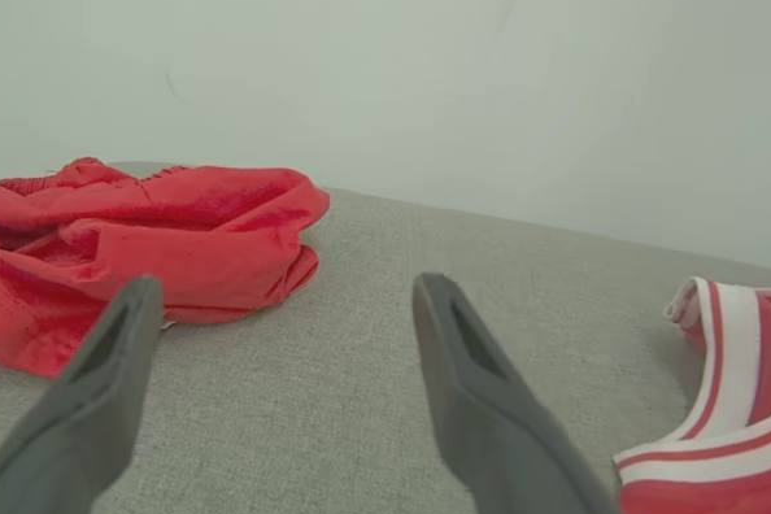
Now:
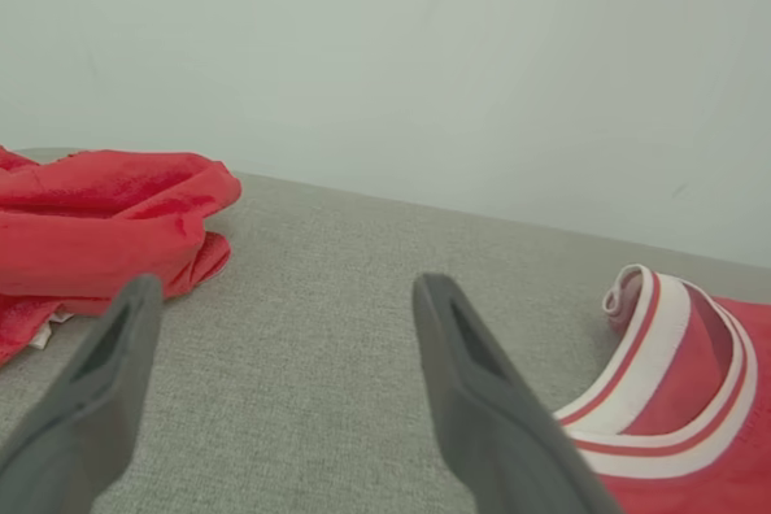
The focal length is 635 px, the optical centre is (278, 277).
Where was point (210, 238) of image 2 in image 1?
[302, 250]
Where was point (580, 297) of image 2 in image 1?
[669, 311]
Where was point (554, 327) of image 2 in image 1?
[645, 341]
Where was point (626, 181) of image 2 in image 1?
[706, 192]
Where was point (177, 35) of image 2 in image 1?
[251, 51]
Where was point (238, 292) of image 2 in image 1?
[327, 302]
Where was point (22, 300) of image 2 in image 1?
hidden
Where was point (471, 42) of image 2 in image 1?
[546, 54]
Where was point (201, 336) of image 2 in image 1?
[296, 345]
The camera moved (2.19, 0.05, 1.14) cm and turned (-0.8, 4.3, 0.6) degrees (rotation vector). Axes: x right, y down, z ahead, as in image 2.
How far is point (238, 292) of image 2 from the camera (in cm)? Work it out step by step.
Match in image 1: (327, 302)
Lens distortion: small
With the camera's turn undone = (327, 302) rotated by (0.8, -4.3, -0.6) degrees = (279, 293)
Disparity in x = 279 - 238 = 41 px
Pixels from centre = 279 - 278 = 1 px
Depth = (focal length * move right - pixels from centre * move ahead) / disparity = (635 * 2.19 - 1 * 1.14) / 41 = (1390.65 - 1.14) / 41 = 1389.51 / 41 = 33.9 cm
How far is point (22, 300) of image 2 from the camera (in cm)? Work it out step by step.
Match in image 1: hidden, so can't triangulate
Depth: about 27.2 cm
